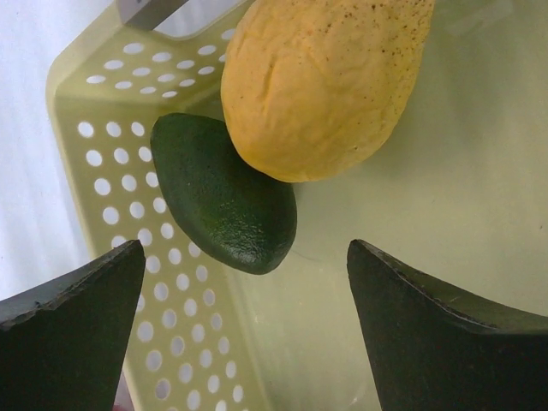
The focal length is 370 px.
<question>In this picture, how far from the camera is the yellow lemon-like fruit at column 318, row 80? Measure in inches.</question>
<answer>Roughly 4.5 in from the viewpoint.</answer>
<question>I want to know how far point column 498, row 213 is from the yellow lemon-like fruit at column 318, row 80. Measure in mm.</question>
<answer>roughly 97 mm</answer>
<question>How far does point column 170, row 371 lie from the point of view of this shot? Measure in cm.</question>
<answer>About 18.2 cm from the camera.</answer>
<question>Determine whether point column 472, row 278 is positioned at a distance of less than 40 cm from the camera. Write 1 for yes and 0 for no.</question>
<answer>1</answer>
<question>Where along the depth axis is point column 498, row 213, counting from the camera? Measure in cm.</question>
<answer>Close to 15.5 cm.</answer>
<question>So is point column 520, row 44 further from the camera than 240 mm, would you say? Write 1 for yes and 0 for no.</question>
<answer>0</answer>
